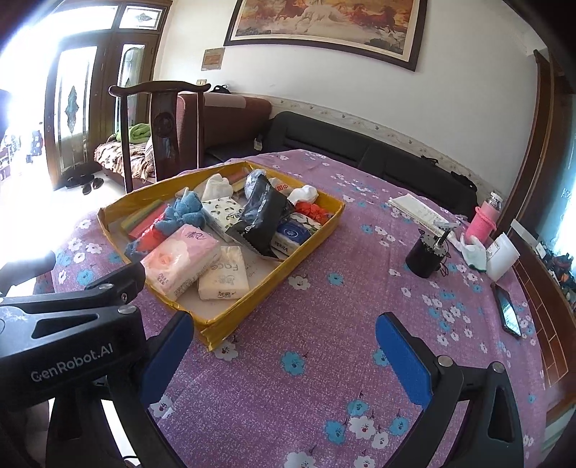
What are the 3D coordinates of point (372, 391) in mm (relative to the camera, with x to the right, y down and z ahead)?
(79, 130, 159)

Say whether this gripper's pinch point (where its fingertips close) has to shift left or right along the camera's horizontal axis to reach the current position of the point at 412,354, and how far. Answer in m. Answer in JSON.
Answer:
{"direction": "right", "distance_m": 0.049}

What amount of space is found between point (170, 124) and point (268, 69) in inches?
60.38

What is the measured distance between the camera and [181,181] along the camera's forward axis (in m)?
0.32

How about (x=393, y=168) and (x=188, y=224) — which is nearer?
(x=188, y=224)

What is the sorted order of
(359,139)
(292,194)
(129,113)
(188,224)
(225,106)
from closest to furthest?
(188,224)
(292,194)
(225,106)
(359,139)
(129,113)

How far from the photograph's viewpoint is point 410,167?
1.37m

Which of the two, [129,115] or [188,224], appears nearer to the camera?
[188,224]

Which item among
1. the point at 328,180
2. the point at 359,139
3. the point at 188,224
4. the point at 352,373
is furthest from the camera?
the point at 359,139

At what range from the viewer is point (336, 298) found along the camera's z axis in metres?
0.25

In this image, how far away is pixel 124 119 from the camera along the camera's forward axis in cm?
52.5

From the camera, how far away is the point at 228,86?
184.1 cm

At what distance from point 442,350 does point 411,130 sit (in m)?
1.79

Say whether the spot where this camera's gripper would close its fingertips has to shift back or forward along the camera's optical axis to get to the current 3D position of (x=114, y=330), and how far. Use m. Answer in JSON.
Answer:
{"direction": "back", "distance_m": 0.077}

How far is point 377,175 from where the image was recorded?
1459mm

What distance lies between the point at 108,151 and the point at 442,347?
270.7cm

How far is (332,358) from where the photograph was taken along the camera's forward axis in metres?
0.18

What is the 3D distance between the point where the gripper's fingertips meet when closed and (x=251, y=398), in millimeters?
82

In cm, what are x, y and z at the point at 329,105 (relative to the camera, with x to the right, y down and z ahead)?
(38.6, -122.3, 157.6)

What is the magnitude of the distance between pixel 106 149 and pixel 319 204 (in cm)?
249.4

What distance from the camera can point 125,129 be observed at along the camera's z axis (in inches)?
21.60

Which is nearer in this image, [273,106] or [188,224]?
[188,224]

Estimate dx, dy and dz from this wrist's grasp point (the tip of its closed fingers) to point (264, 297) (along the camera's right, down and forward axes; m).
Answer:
(-0.021, 0.009, 0.077)

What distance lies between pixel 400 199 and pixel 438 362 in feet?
2.14

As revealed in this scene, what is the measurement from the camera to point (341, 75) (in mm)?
1392

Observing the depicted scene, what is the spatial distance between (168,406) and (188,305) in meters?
0.10

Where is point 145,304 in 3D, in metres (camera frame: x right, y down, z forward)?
(-0.130, 0.053, 0.173)
